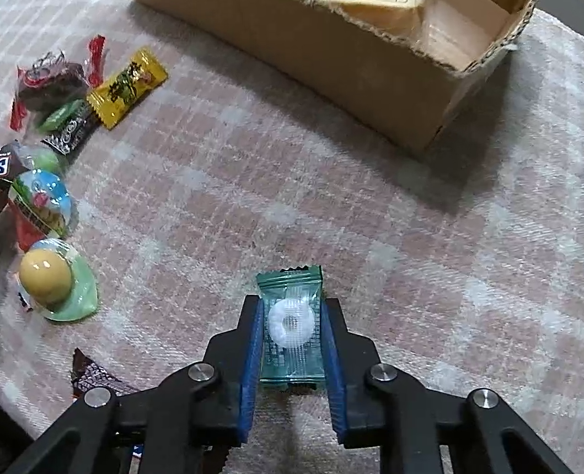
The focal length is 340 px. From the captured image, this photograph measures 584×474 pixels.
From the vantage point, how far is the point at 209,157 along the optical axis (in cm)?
15.6

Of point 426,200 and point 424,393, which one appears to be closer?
point 424,393

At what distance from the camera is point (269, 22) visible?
12.4cm

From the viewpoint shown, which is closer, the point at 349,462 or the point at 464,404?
the point at 464,404

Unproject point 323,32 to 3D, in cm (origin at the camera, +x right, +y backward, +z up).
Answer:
(1.2, -11.0, 7.6)

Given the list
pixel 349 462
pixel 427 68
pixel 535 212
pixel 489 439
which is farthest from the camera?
pixel 535 212

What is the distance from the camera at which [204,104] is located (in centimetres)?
16.5

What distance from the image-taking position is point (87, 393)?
2.55 inches

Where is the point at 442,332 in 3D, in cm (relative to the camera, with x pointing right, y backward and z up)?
(6.3, -12.8, -4.0)

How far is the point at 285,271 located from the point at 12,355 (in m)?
0.17

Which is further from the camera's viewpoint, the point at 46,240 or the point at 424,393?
the point at 46,240

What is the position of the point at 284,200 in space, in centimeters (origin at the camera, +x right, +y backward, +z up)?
(-0.3, -14.8, 1.6)

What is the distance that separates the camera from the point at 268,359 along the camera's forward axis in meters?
0.12

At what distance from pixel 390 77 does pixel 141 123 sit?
0.429 ft

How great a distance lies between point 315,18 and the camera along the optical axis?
104 millimetres

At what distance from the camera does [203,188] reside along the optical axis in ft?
0.50

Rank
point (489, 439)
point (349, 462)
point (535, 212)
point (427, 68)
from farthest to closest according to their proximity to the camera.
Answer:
1. point (535, 212)
2. point (349, 462)
3. point (427, 68)
4. point (489, 439)

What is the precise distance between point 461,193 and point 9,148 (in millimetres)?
239

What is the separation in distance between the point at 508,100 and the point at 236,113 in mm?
152

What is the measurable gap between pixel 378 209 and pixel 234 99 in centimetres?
9.2

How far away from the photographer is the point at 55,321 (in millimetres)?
141

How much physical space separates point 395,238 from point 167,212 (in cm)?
10.3

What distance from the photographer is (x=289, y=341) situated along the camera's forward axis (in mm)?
119
